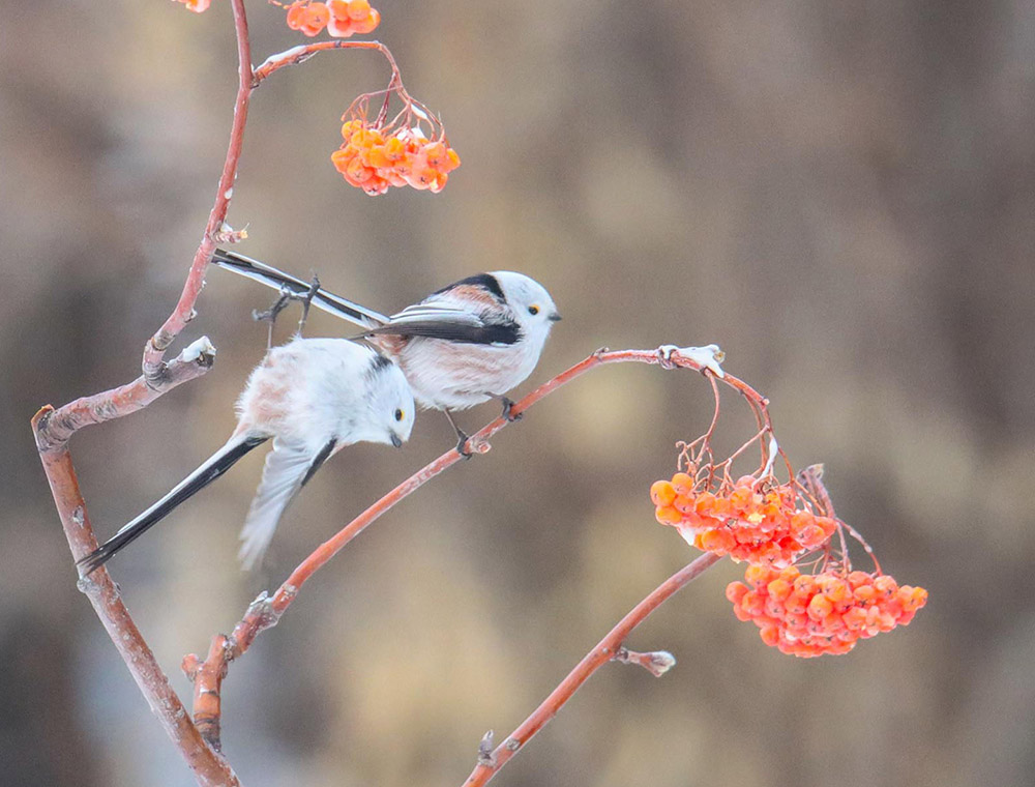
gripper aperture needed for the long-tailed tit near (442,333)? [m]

0.054

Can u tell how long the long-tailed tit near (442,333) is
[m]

0.146

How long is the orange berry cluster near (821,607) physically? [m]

0.068

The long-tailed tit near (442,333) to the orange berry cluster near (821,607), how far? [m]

0.197

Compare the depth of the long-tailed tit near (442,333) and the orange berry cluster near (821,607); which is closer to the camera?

orange berry cluster

